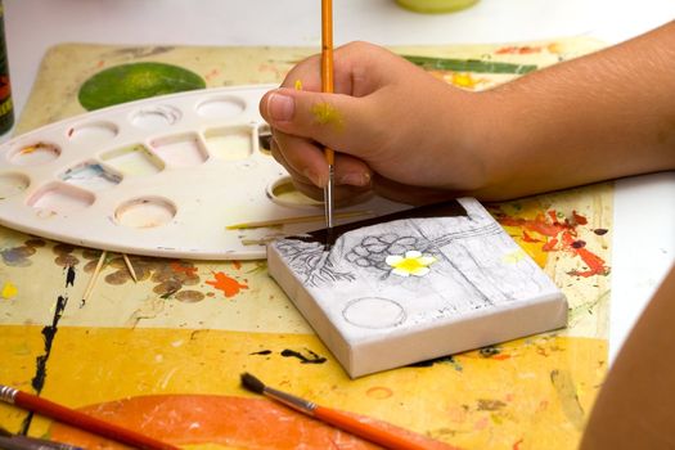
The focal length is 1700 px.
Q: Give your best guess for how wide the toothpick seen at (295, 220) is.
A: About 2 millimetres
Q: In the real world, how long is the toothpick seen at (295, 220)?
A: About 63 millimetres
